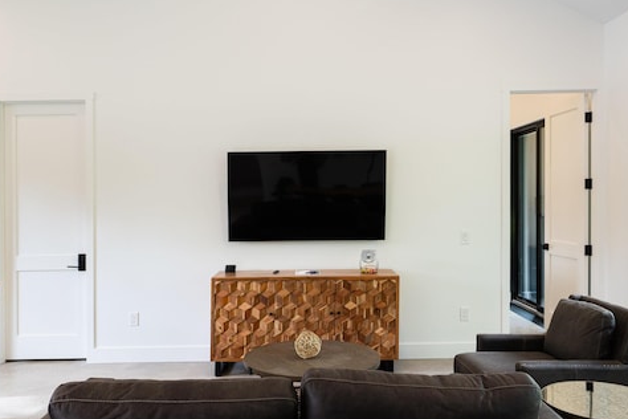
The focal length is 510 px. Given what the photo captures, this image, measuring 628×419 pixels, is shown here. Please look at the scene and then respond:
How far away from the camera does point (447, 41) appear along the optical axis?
450 centimetres

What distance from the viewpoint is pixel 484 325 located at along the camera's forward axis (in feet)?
14.9

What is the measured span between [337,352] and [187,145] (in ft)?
7.70

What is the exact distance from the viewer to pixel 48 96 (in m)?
4.37

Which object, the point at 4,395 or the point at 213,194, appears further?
the point at 213,194

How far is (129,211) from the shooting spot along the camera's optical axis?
444cm

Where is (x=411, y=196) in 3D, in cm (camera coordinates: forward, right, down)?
(452, 86, -11)

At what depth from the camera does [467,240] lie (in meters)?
4.53

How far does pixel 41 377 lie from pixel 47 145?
198 centimetres

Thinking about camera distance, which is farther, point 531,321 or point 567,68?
point 531,321

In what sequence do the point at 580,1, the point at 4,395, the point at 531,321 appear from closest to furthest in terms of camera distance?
the point at 4,395 → the point at 580,1 → the point at 531,321

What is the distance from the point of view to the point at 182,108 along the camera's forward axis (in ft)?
14.5

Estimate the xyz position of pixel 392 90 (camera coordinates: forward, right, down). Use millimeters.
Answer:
(4486, 692, -1042)

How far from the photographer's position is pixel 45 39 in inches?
172

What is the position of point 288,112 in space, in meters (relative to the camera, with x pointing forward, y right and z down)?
(4.47, -0.23, -0.86)

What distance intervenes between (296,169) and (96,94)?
1.86 metres

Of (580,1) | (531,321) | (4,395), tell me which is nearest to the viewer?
(4,395)

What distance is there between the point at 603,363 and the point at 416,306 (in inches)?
74.3

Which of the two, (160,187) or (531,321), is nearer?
(160,187)

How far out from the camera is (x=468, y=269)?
454 centimetres

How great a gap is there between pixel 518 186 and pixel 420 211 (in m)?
2.84

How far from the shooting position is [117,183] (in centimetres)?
442

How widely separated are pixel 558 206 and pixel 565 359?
2624 millimetres
